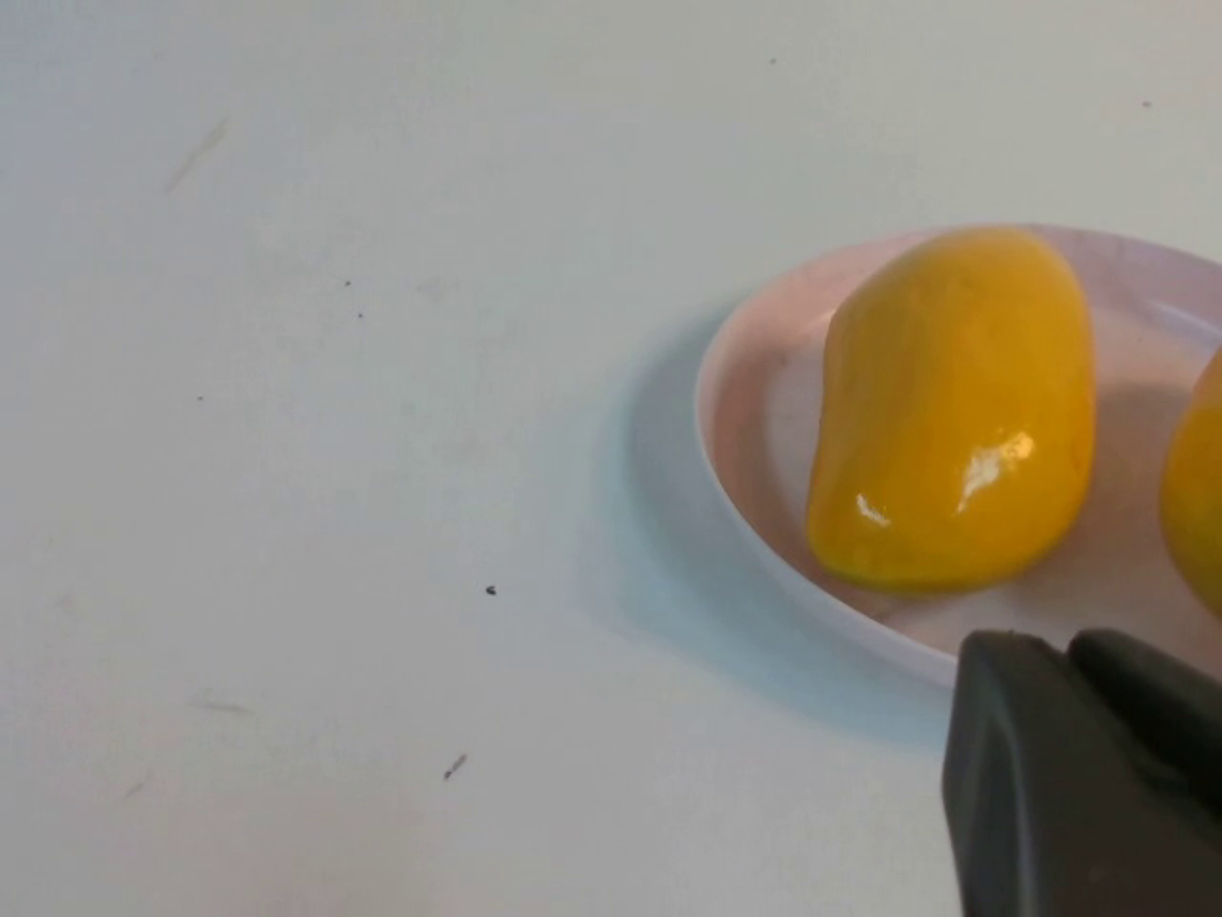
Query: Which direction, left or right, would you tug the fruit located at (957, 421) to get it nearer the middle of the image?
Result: Left
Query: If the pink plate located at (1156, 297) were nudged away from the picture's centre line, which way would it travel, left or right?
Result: Right
